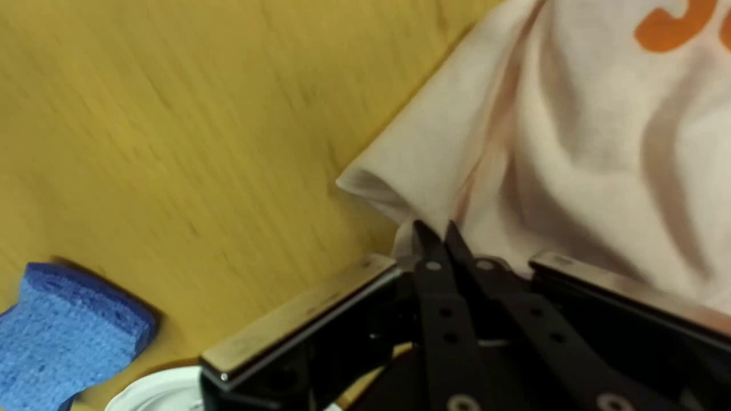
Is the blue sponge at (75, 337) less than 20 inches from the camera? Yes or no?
yes
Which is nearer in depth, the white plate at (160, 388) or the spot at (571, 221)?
spot at (571, 221)
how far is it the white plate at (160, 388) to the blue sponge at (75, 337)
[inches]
2.3
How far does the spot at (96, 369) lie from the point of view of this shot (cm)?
22.4
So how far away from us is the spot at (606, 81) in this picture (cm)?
14.8
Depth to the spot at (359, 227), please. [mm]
198
